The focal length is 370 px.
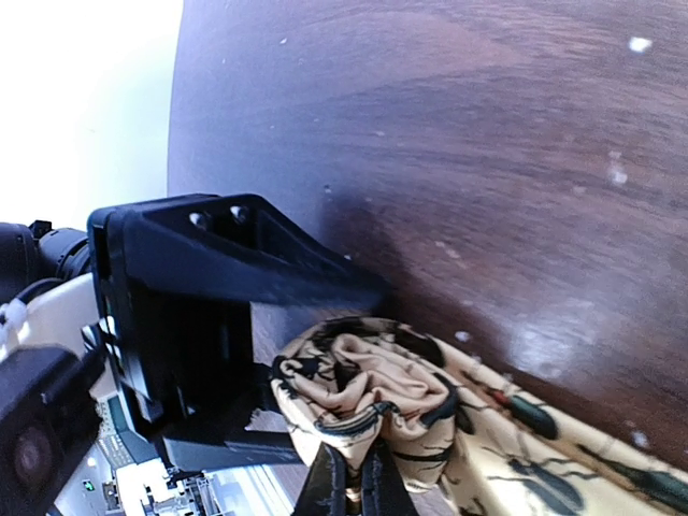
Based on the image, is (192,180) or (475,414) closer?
(475,414)

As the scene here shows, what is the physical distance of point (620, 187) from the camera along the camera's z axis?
0.177ft

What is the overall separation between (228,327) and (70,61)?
0.637 m

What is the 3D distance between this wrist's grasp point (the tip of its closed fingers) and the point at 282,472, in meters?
0.174

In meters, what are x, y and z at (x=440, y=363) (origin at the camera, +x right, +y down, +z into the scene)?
(0.024, 0.029, 0.092)

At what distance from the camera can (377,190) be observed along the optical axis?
11.4cm

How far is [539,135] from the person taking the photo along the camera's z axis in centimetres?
6.7

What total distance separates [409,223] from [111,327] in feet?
0.364

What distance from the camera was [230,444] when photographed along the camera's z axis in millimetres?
117

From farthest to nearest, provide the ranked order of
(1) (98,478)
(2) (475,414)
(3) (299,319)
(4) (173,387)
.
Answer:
(1) (98,478)
(3) (299,319)
(4) (173,387)
(2) (475,414)

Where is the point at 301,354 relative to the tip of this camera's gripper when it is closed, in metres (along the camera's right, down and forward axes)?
(-0.015, -0.026, 0.009)

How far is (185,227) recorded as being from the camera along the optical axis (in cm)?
10.0

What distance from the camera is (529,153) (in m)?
0.070

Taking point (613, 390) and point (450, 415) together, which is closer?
point (613, 390)

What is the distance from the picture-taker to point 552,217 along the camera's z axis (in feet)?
0.220

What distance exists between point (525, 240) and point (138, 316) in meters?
0.116

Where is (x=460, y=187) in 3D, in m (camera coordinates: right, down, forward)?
(0.028, -0.017, 0.087)

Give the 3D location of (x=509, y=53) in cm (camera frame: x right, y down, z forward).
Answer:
(3.6, -4.6, 6.9)

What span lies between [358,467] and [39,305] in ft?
0.473

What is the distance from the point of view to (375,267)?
0.389 feet

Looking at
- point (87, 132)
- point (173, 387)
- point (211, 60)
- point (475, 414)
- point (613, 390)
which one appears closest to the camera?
point (613, 390)

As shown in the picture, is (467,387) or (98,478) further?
(98,478)

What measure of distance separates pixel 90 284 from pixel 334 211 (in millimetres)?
109

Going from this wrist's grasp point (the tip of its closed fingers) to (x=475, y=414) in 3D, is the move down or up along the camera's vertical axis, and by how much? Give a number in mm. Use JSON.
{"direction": "up", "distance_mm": 17}

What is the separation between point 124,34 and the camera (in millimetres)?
466

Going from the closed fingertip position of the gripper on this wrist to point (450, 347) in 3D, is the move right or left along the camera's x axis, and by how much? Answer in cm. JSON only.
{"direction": "right", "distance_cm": 2.5}

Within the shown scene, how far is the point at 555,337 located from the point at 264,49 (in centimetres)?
19.9
